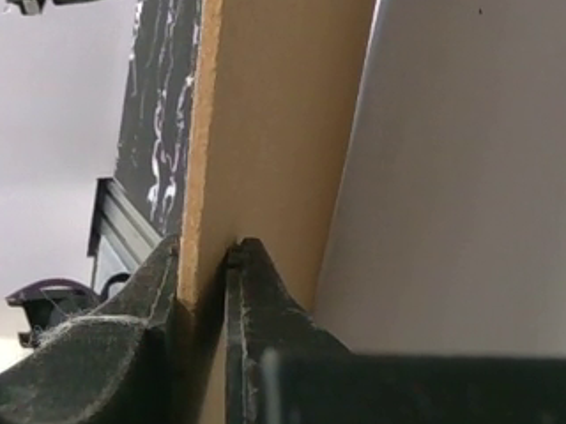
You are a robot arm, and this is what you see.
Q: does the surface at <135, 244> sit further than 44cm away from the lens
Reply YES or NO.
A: YES
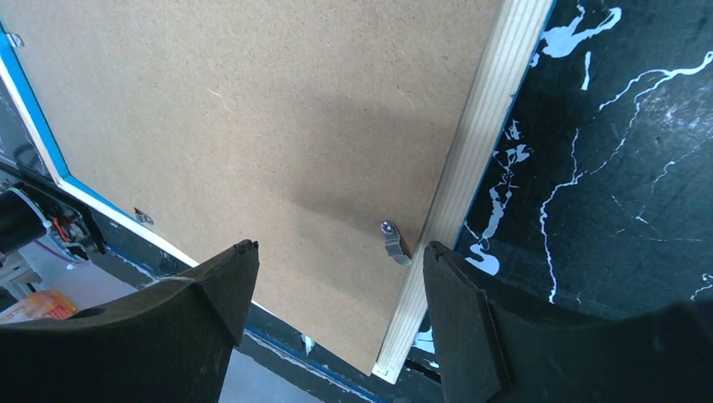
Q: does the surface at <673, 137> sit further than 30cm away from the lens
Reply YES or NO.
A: NO
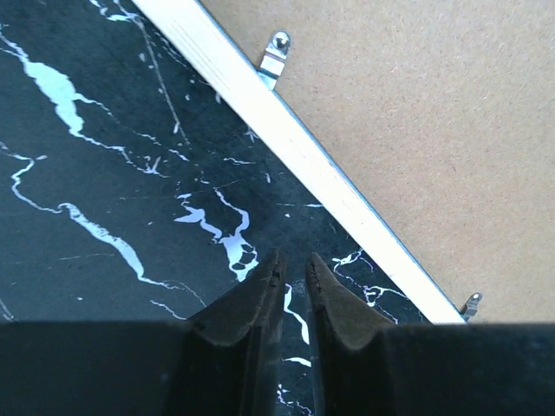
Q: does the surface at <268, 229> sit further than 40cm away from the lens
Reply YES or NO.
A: NO
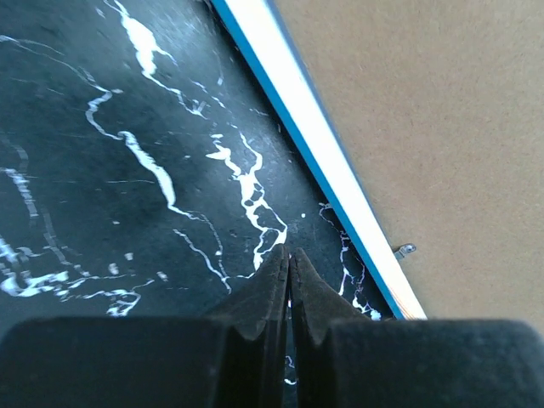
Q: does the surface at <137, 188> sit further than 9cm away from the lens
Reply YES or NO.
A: YES
